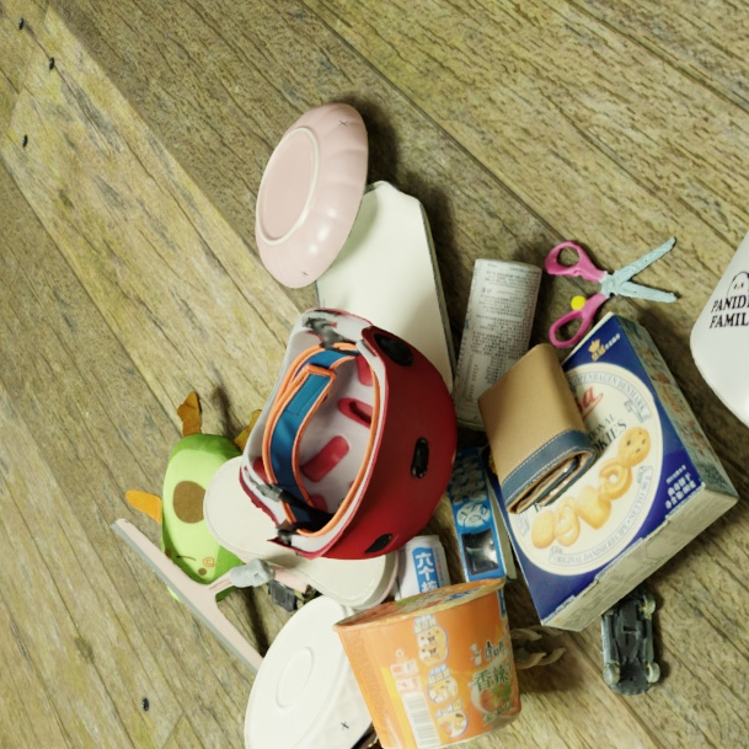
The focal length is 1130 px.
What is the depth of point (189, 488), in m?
1.212
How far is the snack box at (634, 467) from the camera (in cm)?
88.4
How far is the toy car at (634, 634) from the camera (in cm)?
89.2
